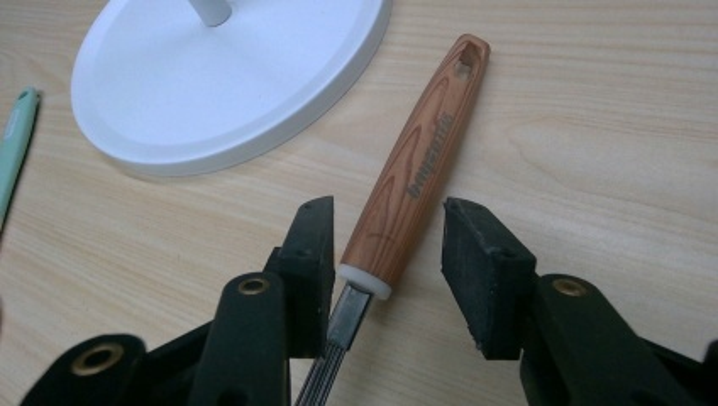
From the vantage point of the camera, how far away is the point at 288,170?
174 mm

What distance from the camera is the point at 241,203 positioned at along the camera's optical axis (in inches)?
6.85

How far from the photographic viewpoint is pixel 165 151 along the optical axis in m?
0.186

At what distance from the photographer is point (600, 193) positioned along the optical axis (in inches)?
5.26

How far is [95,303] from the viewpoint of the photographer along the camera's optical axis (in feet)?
0.566

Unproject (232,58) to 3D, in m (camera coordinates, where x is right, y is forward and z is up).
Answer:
(-0.070, 0.203, 0.080)

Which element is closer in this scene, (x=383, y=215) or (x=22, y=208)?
(x=383, y=215)

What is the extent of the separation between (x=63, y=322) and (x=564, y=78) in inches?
9.98

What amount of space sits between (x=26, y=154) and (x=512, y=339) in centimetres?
29.7

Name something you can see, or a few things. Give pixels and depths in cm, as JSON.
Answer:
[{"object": "whisk", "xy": [415, 159], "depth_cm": 13.6}]

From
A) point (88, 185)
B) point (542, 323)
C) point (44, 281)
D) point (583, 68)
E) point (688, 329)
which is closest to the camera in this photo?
point (542, 323)

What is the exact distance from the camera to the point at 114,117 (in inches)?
8.22

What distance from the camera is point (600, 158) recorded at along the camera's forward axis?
0.455 ft

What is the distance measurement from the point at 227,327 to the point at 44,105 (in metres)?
0.287

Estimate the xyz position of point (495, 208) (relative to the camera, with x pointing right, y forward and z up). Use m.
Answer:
(0.053, 0.142, -0.002)

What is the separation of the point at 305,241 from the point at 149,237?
137 mm

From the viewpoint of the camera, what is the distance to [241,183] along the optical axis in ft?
0.586

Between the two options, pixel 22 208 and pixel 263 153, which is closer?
pixel 263 153
